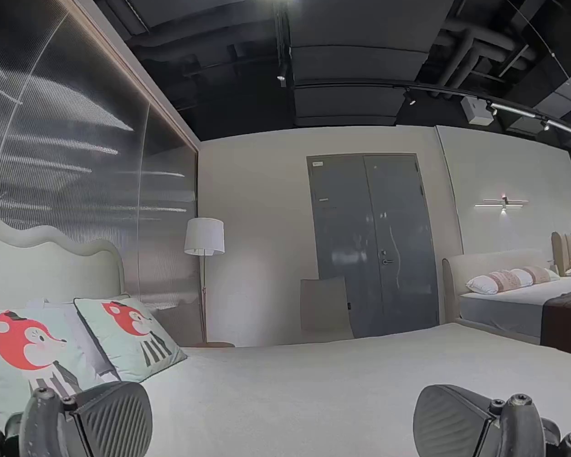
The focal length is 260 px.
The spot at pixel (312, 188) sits 305.3 cm from the camera.
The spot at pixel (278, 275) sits 283.9 cm from the camera.
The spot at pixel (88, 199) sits 126.1 cm from the camera.
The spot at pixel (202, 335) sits 259.6 cm from the camera.
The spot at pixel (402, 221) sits 292.2 cm from the camera.
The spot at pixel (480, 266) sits 249.7 cm from the camera.
